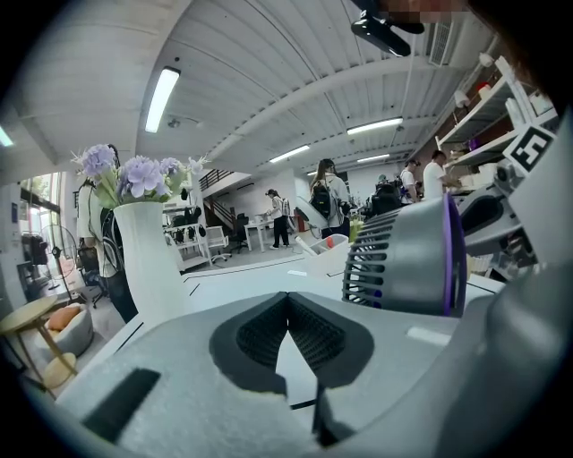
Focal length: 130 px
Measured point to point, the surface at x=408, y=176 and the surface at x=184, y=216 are 4.81 metres apart.
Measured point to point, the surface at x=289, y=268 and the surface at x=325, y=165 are 1.41 metres apart.
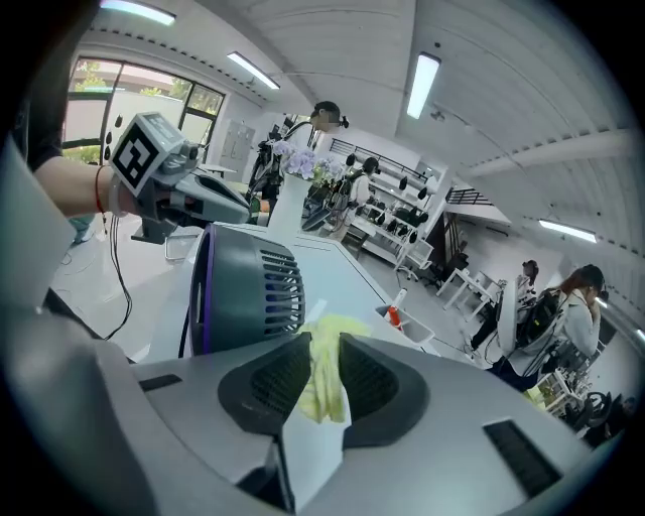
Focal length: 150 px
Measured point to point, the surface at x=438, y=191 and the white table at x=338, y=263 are 3.64 metres apart.
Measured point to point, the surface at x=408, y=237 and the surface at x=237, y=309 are 3.48 metres apart.
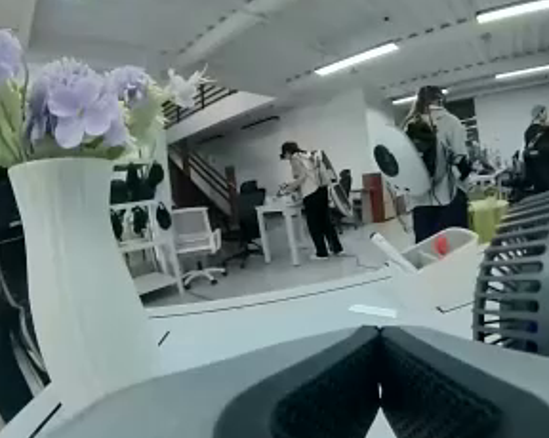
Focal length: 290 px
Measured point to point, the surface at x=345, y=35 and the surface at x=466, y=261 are 3.97 metres apart.
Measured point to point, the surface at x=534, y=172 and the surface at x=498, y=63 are 4.24 metres apart.
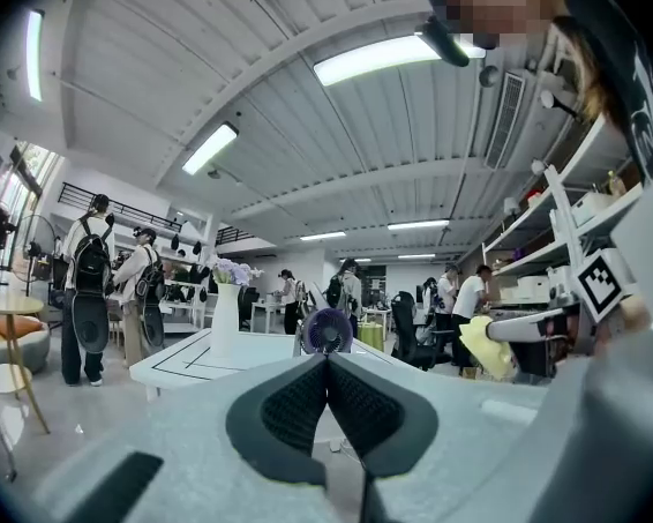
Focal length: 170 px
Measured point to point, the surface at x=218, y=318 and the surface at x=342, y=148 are 2.44 metres apart.
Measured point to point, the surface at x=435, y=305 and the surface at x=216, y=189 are 4.91 metres apart.
